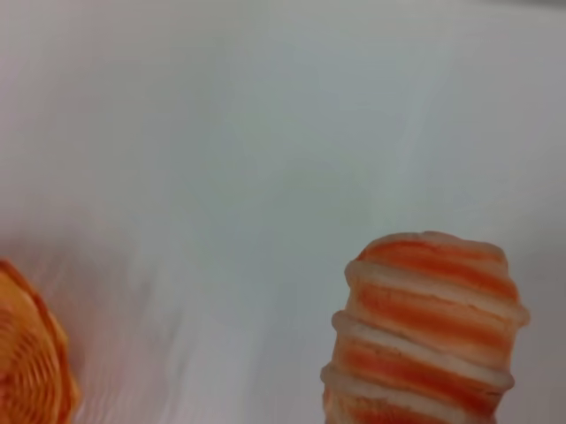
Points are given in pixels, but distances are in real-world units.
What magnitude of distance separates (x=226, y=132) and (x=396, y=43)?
0.116m

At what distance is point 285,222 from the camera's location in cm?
30.4

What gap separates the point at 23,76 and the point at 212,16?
0.138 meters

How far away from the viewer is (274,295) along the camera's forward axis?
0.291m

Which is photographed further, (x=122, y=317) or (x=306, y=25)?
(x=306, y=25)

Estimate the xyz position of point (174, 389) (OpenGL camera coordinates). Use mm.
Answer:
(-60, -93, -285)

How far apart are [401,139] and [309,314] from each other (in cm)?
11.2

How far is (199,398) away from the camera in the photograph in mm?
281

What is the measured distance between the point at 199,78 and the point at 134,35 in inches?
2.41

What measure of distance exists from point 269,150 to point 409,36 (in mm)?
110

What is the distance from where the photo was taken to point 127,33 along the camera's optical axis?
36.8cm

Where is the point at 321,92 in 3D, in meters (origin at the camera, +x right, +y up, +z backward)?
(0.020, 0.074, -0.326)

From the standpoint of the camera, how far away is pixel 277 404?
0.273m

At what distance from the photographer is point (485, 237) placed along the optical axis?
280 mm

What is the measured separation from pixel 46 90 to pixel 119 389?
0.677ft

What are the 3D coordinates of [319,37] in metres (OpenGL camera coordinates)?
(0.019, 0.111, -0.338)

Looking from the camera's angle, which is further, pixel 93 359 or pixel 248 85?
pixel 248 85

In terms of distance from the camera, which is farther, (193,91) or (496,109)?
(193,91)

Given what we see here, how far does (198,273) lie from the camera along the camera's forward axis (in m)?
0.304

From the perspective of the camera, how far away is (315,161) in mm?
312

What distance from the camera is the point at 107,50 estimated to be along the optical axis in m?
0.367
